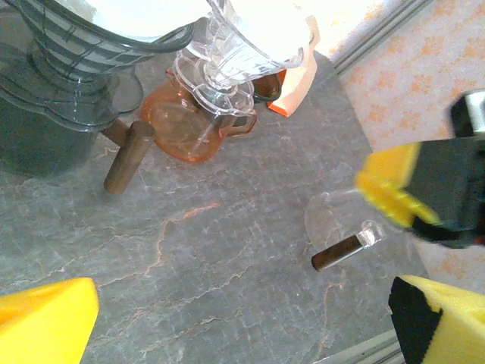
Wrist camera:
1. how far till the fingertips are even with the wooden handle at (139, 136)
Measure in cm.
14.0
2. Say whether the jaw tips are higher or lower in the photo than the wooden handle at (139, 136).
lower
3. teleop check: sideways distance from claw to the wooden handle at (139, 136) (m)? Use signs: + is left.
0.076
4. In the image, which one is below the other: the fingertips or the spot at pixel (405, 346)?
the spot at pixel (405, 346)
